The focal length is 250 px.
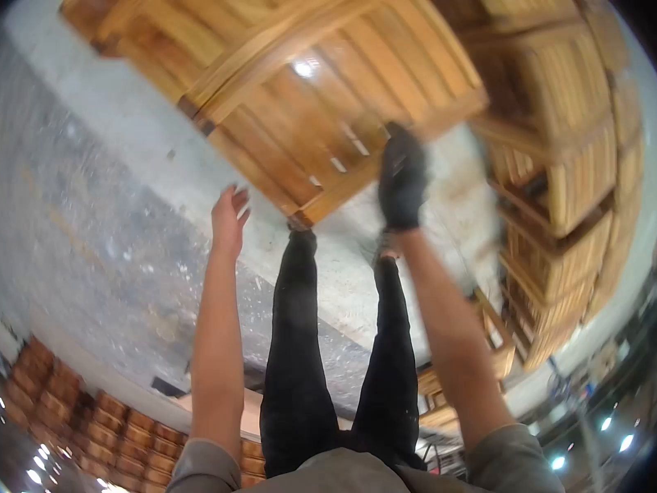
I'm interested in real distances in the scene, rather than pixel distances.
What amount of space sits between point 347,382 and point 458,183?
1.54 m

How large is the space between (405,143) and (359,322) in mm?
1189

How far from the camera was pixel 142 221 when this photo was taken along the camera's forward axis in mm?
908

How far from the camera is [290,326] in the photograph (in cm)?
54.1

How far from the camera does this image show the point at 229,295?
0.39 m

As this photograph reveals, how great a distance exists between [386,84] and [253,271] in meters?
0.95

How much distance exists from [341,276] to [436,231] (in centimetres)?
48.3

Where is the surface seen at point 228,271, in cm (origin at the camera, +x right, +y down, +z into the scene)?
(-16.7, 4.2, 40.1)

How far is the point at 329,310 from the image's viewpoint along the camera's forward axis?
1.28 metres

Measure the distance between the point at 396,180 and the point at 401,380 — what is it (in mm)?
468

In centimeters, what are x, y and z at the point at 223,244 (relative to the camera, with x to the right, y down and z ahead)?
(-17.5, -0.3, 39.9)

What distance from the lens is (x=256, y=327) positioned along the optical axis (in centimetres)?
127.7

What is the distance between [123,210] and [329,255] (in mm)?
973

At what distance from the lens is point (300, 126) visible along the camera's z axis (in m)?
0.39

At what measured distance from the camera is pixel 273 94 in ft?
1.15

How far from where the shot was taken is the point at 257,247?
1.03 meters

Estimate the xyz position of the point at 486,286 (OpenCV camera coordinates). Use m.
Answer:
(0.945, 0.234, 1.286)

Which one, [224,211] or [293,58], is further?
[224,211]

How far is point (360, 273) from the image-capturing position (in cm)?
115.6
